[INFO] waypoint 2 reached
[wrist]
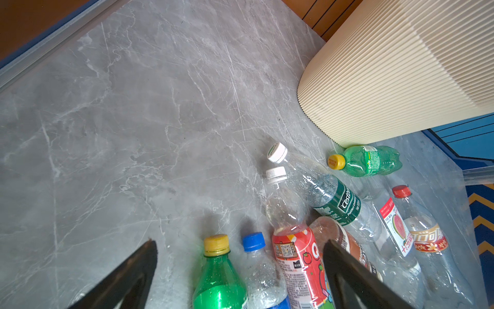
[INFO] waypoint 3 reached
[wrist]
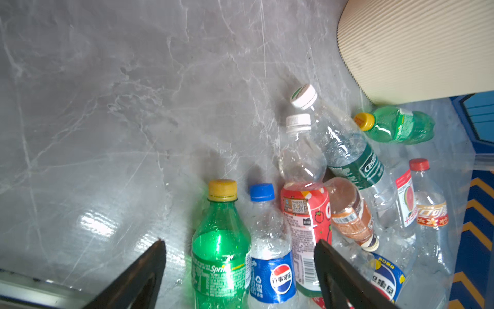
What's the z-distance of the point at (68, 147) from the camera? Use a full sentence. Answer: From the lens, the point at (68, 147) is about 15.6 centimeters away.
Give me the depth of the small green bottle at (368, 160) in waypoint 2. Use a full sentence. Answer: The camera depth at the small green bottle at (368, 160) in waypoint 2 is 34.9 centimeters.
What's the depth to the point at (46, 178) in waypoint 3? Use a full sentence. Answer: The camera depth at the point at (46, 178) in waypoint 3 is 15.0 centimeters.
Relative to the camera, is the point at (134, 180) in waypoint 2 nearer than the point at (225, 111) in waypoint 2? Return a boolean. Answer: true
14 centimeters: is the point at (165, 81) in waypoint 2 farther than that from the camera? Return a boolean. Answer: true
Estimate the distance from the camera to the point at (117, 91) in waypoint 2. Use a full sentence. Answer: The camera sees the point at (117, 91) in waypoint 2 at a depth of 24.3 centimeters.
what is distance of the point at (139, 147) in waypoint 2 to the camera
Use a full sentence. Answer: Looking through the camera, the point at (139, 147) in waypoint 2 is about 23.5 centimeters away.
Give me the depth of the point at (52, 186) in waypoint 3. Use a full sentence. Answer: The estimated depth of the point at (52, 186) in waypoint 3 from the camera is 15.2 centimeters.
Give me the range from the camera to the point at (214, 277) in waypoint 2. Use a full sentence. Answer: The camera depth at the point at (214, 277) in waypoint 2 is 19.0 centimeters.
